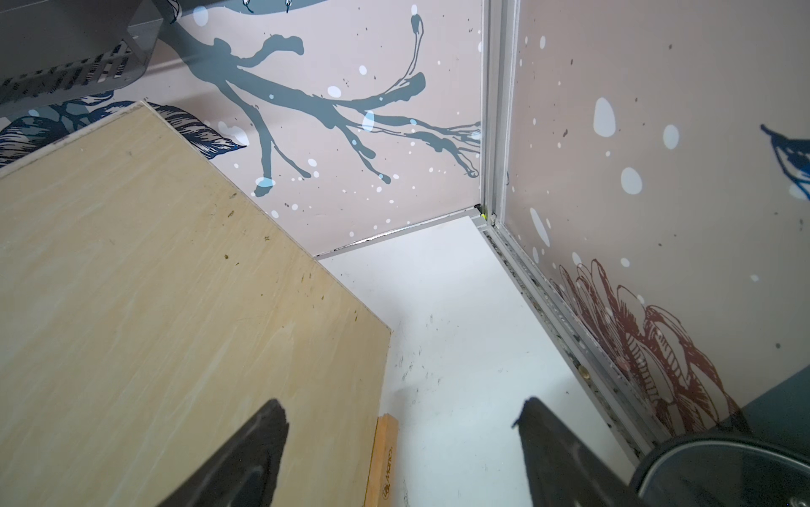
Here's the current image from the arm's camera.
Sideways adjustment for the plywood sheet at (173, 315)?
[1] left: 13.9 cm
[2] right: 13.9 cm
Answer: [1]
how far till the fingertips are even with the plywood sheet at (173, 315)
[1] 3.5 cm
[2] 14.9 cm
[3] 30.7 cm
[4] 7.3 cm
Answer: [4]
